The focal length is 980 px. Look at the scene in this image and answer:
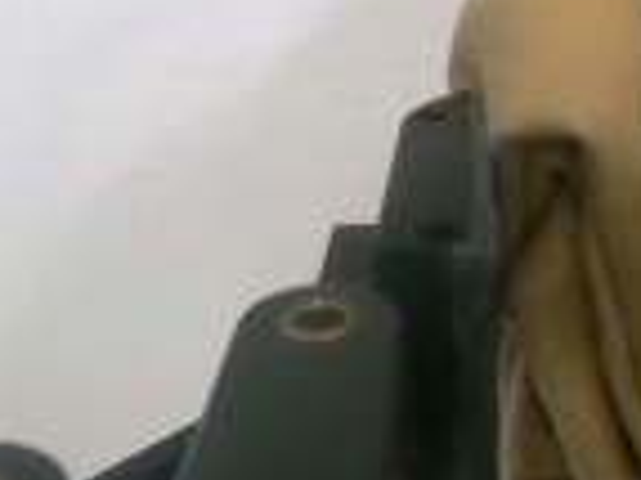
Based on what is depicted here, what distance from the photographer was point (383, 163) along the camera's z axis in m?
0.176

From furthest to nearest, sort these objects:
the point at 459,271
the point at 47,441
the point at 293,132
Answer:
the point at 293,132, the point at 47,441, the point at 459,271

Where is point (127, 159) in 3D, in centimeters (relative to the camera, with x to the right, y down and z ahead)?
(-3.2, -1.4, 17.9)

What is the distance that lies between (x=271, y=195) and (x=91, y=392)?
0.143 feet

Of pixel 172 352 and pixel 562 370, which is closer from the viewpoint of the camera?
pixel 562 370

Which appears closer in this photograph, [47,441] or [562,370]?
[562,370]

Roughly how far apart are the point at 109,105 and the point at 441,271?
0.119 metres

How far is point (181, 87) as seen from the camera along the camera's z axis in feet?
0.608

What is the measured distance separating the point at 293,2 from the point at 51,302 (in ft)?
0.236

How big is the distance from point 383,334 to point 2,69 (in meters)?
0.136

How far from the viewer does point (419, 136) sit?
0.316 ft

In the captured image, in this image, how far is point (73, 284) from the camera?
169 millimetres

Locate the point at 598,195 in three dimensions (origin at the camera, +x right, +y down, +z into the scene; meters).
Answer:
(0.026, -0.004, 0.089)

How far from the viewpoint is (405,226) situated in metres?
0.081

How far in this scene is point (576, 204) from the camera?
92 mm

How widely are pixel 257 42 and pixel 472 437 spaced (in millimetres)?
122

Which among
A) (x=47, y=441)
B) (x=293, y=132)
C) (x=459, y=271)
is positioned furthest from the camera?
(x=293, y=132)

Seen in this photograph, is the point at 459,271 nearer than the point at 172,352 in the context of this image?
Yes

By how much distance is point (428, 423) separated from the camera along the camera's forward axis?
0.082 metres

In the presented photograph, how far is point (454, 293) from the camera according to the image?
78 mm

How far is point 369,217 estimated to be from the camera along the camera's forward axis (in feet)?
0.560

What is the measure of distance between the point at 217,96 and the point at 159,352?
49 millimetres

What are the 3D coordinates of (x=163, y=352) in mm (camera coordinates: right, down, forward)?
(-24, 18, 162)
